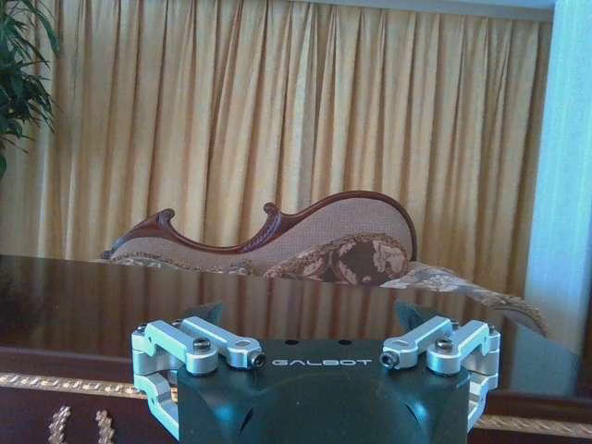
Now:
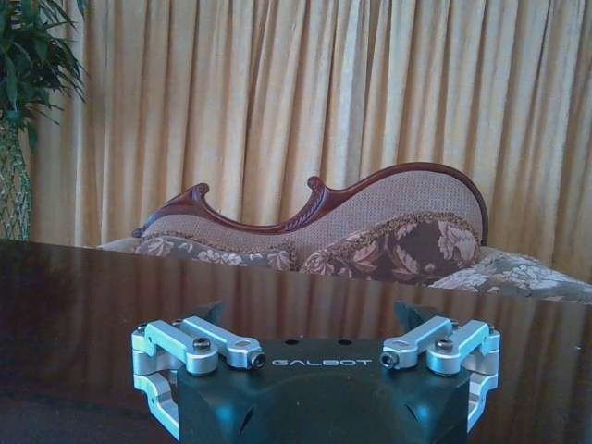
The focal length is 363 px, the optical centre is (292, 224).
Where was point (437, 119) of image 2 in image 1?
[376, 153]
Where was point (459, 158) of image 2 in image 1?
[395, 186]
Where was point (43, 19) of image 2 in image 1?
[18, 58]
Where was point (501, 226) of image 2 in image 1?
[433, 244]
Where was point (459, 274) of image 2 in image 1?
[388, 283]
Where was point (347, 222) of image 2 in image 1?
[298, 242]
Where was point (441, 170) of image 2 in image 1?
[378, 198]
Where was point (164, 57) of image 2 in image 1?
[131, 93]
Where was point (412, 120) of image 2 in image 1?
[355, 154]
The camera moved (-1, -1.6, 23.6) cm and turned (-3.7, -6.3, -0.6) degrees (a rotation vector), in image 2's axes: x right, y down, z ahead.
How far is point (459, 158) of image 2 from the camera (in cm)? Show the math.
In image 1: (395, 186)
Lens distortion: small
With the camera's turn undone = (395, 186) rotated by (3.7, 6.3, 0.6) degrees = (441, 161)
Disparity in x = 441 - 459 = -18 px
Pixels from centre = 441 - 292 = 149 px
Depth = (focal length * move right - pixels from centre * move ahead) / disparity = (363 * (-1) - 149 * 23.6) / (-18) = (-363 - 3516.4) / (-18) = -3879.4 / (-18) = 215.5 cm
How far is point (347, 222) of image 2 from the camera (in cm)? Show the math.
In image 1: (298, 242)
Lens distortion: small
With the camera's turn undone = (298, 242) rotated by (3.7, 6.3, 0.6) degrees = (338, 219)
Disparity in x = 338 - 347 = -9 px, too small to triangulate
Depth by eye ~ 166.6 cm
